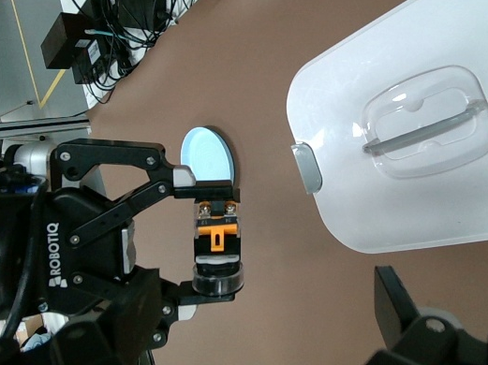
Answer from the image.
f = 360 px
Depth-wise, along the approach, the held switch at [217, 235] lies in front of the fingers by 3 inches.
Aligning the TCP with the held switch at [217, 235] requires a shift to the left.
